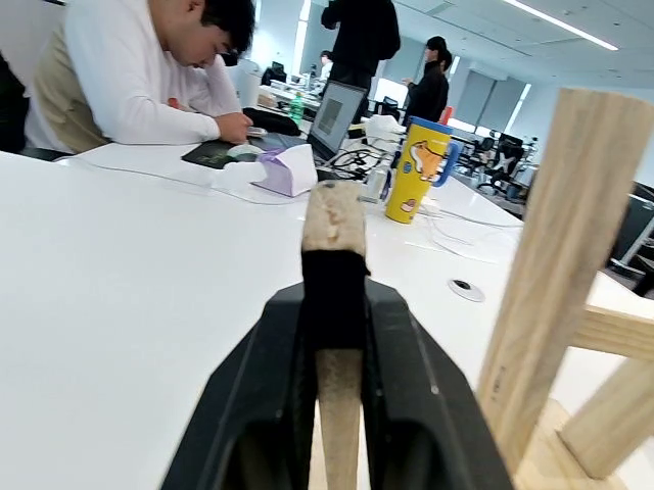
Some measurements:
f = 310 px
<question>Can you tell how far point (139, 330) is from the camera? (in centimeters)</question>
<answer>About 25.1 cm.</answer>
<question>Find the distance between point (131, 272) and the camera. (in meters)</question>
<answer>Roughly 0.306 m from the viewpoint.</answer>
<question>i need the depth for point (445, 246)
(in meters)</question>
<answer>It's 0.634 m away.</answer>
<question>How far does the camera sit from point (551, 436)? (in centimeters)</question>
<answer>Approximately 26.6 cm.</answer>
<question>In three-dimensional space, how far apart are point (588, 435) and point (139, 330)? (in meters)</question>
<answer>Straight line: 0.363 m.</answer>
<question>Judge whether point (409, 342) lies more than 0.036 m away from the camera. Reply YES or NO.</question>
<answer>YES.</answer>
